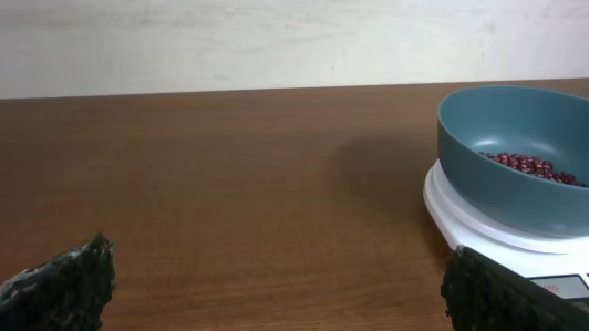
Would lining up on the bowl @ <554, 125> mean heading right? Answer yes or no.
yes
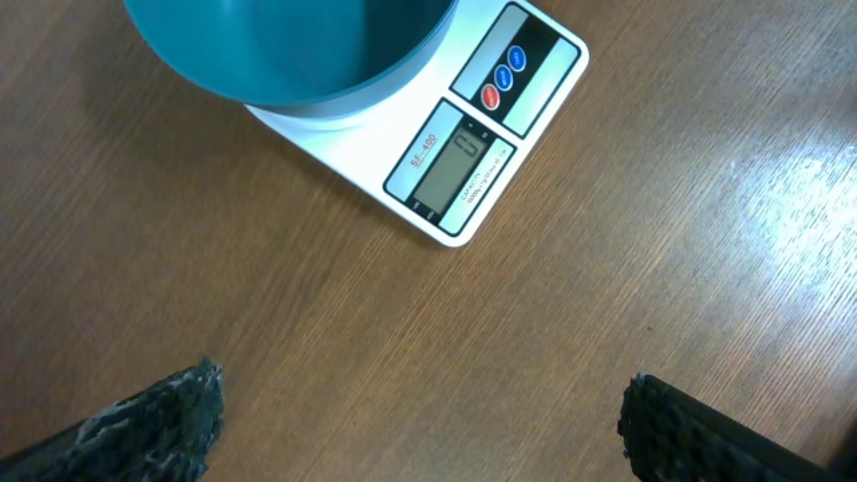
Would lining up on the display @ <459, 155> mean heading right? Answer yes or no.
yes
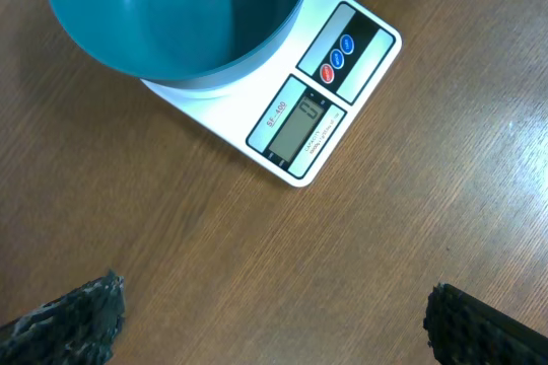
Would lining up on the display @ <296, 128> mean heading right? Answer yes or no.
yes
